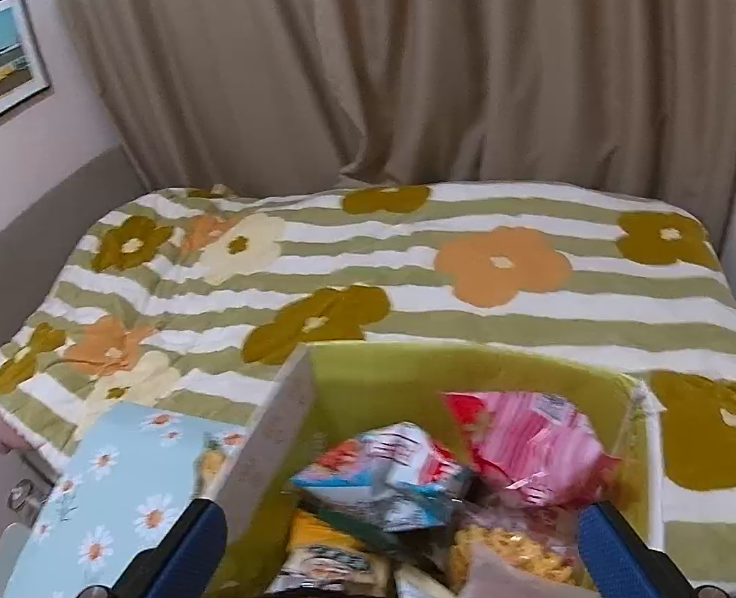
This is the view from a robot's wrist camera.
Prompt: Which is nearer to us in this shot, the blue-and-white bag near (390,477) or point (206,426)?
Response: blue-and-white bag near (390,477)

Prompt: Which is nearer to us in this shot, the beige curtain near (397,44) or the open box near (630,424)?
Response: open box

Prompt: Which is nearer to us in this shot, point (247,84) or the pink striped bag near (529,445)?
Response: pink striped bag near (529,445)

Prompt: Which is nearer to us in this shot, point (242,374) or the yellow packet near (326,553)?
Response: yellow packet near (326,553)

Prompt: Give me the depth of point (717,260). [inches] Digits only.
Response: 29.0

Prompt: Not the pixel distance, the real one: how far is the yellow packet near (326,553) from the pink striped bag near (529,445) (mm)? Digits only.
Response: 142

